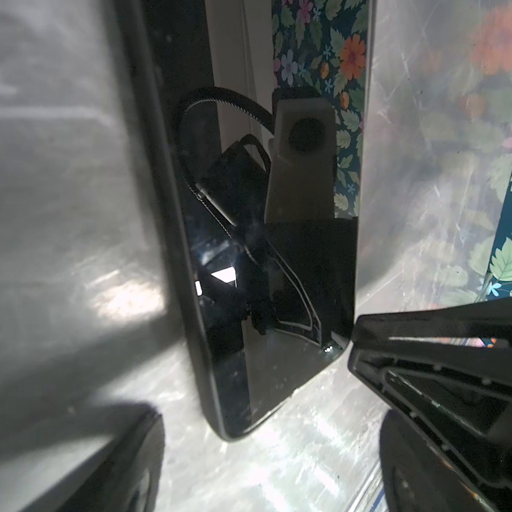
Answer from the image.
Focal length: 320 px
From the wrist camera view, how far is the phone at x=269, y=281 from the fingertips?
4.3 cm.
